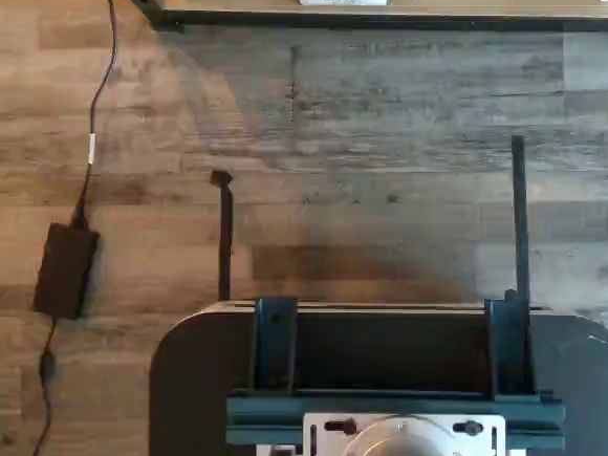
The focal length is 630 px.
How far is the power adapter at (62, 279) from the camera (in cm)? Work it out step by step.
Actual size ≈ 14.5 cm
Opposite edges: (53, 318), (75, 226)
Size in the image = sqrt((75 - 53)^2 + (318 - 226)^2) = 95 px
Distance = focal length * actual size / size in the image = 630 * 14.5 / 95 = 96.2 cm
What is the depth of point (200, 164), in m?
1.003
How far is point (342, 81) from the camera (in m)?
0.999
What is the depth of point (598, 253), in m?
0.986
